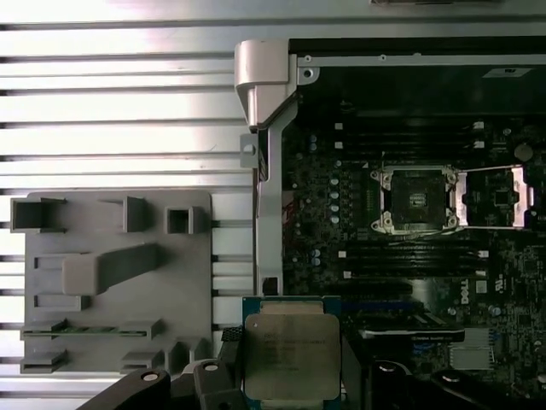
[request] Is point column 513, row 189 further away from the camera than point column 413, row 48? True or false?
[reply] True.
[request] Give me the range from the camera to point column 42, row 200. Measure in cm. Roughly is fine. Spell it out.
[reply] Thirty-six centimetres.
[request] Along the viewing direction, how far away is point column 213, row 126? Measure in cm. Roughly is fine. Spell it out.
[reply] Forty centimetres.
